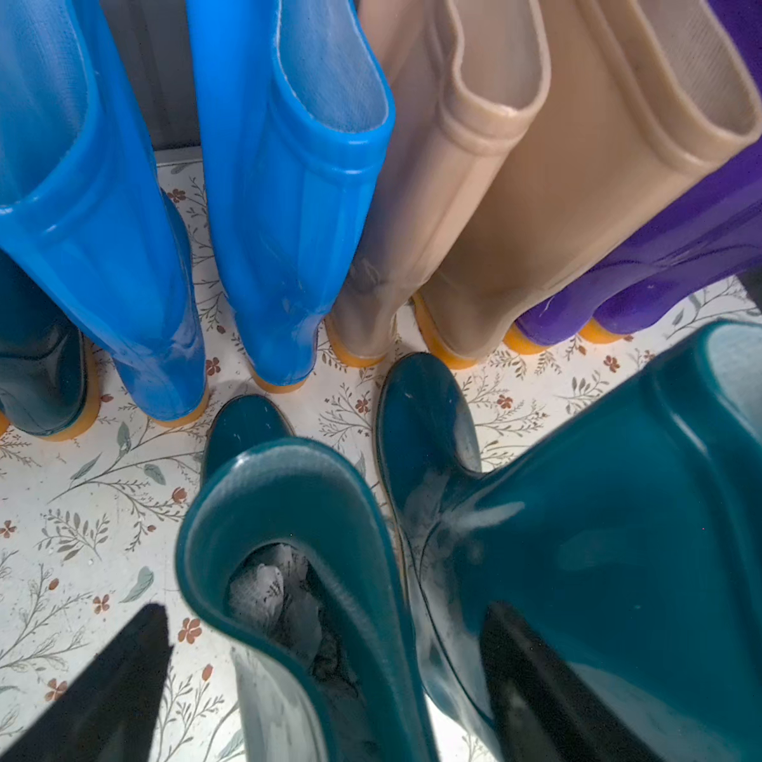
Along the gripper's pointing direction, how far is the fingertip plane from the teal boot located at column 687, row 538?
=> Roughly 2.4 cm.
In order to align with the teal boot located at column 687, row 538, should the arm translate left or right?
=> Pretty sure it's right.
